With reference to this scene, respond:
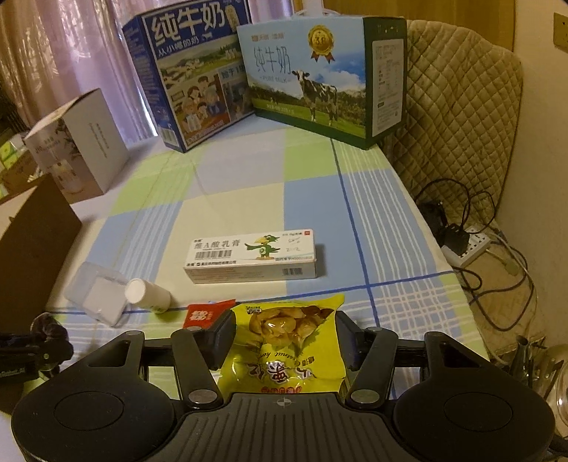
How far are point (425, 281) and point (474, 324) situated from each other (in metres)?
0.065

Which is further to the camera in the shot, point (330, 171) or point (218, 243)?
point (330, 171)

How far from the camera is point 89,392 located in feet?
0.150

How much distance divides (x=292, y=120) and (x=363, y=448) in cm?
50.1

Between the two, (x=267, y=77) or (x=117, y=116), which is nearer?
(x=267, y=77)

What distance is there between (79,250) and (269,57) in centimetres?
44.4

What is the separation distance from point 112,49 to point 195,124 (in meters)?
1.161

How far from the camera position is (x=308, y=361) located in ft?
0.386

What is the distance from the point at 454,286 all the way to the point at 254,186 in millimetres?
277

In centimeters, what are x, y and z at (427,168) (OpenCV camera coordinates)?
(34.4, -15.5, 59.0)

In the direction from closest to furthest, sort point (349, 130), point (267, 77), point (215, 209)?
point (215, 209)
point (349, 130)
point (267, 77)

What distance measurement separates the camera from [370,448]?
1.49 inches

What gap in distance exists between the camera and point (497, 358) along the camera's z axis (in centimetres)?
41.0

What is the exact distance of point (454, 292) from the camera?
22.1 centimetres

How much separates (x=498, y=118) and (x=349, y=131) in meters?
0.453

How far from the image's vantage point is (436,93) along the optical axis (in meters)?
0.465

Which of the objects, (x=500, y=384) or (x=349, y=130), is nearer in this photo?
(x=500, y=384)

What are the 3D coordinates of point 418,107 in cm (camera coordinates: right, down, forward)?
(28.0, -26.3, 49.0)

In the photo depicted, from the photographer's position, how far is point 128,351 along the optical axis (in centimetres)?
7.1

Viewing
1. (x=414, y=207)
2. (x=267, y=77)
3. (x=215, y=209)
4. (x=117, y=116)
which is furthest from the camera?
(x=117, y=116)

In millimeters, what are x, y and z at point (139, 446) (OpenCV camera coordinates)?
(-28, 40, 35)

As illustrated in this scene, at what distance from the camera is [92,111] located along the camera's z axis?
1.285ft

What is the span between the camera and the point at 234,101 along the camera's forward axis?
512 mm
